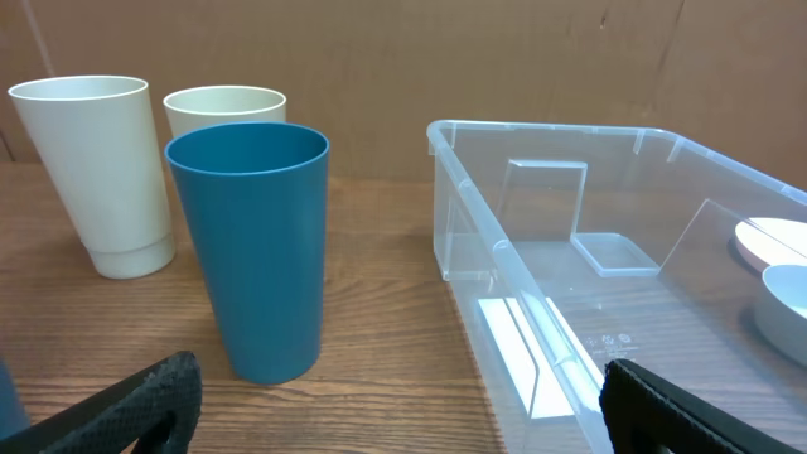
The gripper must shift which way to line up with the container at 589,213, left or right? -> Right
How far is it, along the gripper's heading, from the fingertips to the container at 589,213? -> 34.6 cm
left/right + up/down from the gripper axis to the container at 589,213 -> Right: 20.6 cm / down: 11.4 cm
